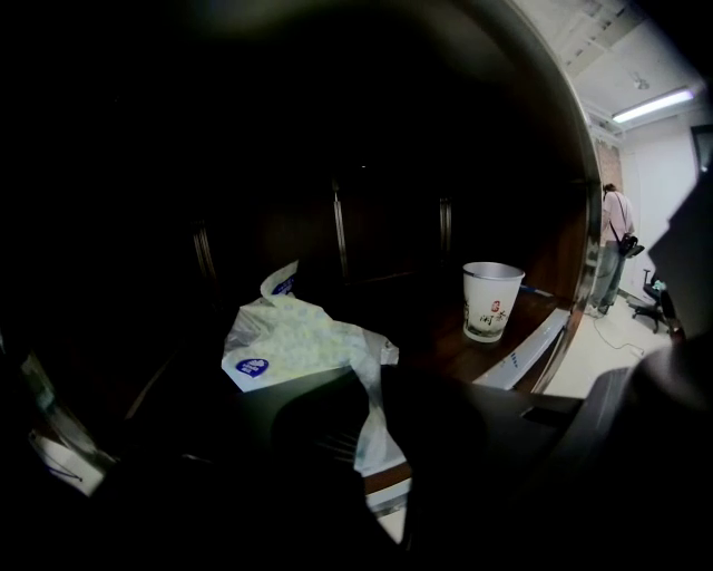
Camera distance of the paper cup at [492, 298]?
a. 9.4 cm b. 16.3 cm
b
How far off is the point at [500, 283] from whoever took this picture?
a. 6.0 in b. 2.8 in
a
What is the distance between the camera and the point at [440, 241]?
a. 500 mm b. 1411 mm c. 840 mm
a
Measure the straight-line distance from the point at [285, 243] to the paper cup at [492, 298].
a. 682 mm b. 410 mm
b
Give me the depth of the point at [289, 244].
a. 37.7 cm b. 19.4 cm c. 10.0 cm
a
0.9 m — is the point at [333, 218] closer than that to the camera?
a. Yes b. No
a
